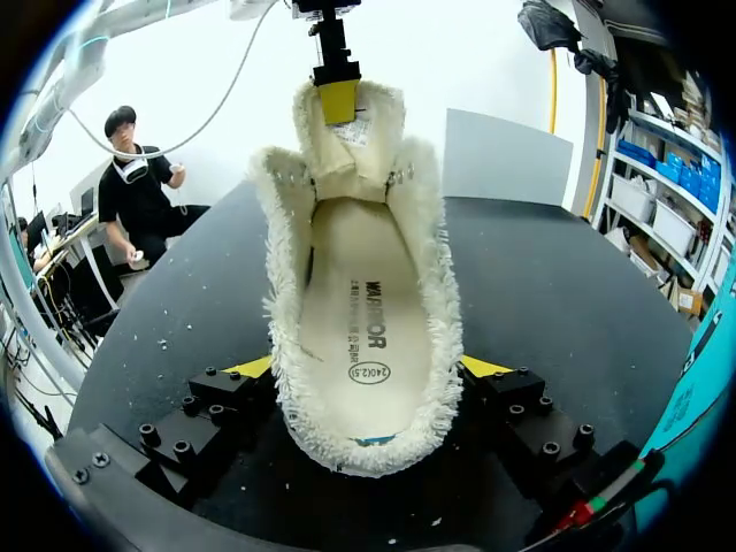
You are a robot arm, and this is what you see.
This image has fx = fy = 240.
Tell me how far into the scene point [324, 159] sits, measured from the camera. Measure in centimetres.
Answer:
About 15.6 centimetres.
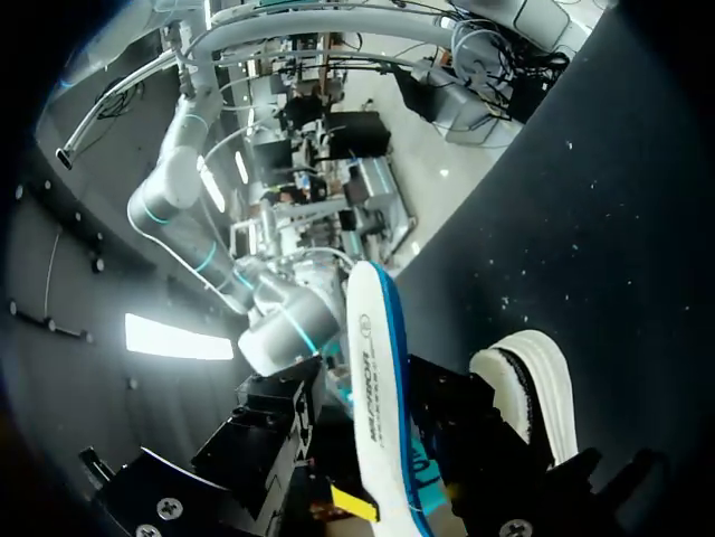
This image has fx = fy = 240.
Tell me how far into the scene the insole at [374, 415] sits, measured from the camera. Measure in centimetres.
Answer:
About 10.7 centimetres.
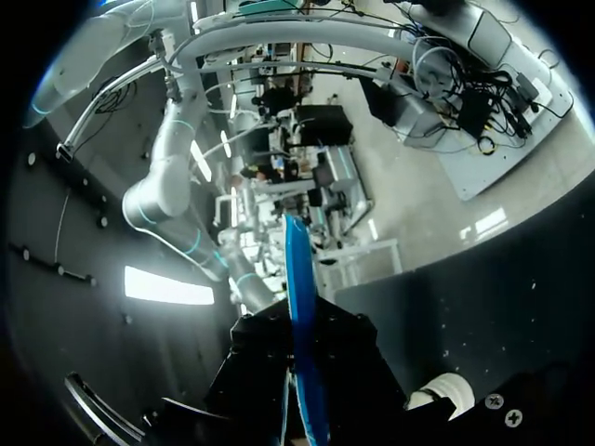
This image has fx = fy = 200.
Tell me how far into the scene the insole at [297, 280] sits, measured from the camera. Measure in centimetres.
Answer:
About 9.4 centimetres.
